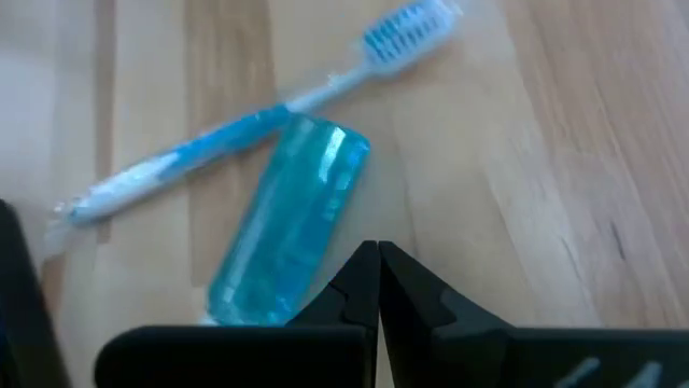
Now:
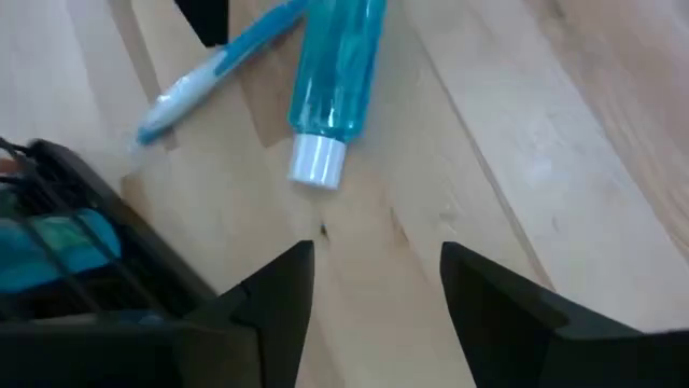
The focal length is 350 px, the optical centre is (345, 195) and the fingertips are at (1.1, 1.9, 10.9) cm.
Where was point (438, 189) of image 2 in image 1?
out of view
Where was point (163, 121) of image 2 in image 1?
[100, 209]
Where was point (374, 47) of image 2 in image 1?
[344, 209]
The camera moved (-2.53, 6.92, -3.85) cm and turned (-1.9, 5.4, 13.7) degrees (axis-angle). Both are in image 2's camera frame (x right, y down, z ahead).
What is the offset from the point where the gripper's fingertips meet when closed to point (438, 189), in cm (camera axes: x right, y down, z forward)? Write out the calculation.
In image 1: out of view, so can't triangulate
Estimated depth ≈ 15.0 cm
Right of the camera = (x - centre x) · depth / focal length = (438 - 345) · 15.0 / 350 = 4.0 cm
Down from the camera = (y - centre y) · depth / focal length = (189 - 195) · 15.0 / 350 = -0.3 cm
Offset = (right, down, depth) - fingertips = (4.0, -0.3, 15.0) - (1.1, 1.9, 10.9) = (2.9, -2.2, 4.1) cm
Between the fingers? no
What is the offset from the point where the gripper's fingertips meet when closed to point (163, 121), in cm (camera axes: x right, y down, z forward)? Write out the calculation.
In image 1: (100, 209)
Lens distortion: small
With the camera's turn undone = (100, 209) rotated by (1.9, -5.4, -13.7) degrees = (59, 264)
Disparity in y = 264 - 121 = 143 px
Pixels from centre = 264 - 195 = 69 px
Depth = (focal length · move down - pixels from centre · move ahead) / disparity = (350 · 6.92 - 69 · (-3.85)) / 143 = (2422 - (-265.65)) / 143 = 2687.65 / 143 = 18.8 cm
Right of the camera = (x - centre x) · depth / focal length = (163 - 345) · 18.8 / 350 = -9.8 cm
Down from the camera = (y - centre y) · depth / focal length = (121 - 195) · 18.8 / 350 = -4.0 cm
Offset = (right, down, depth) - fingertips = (-9.8, -4.0, 18.8) - (1.1, 1.9, 10.9) = (-10.9, -5.9, 7.9) cm
Between the fingers? no
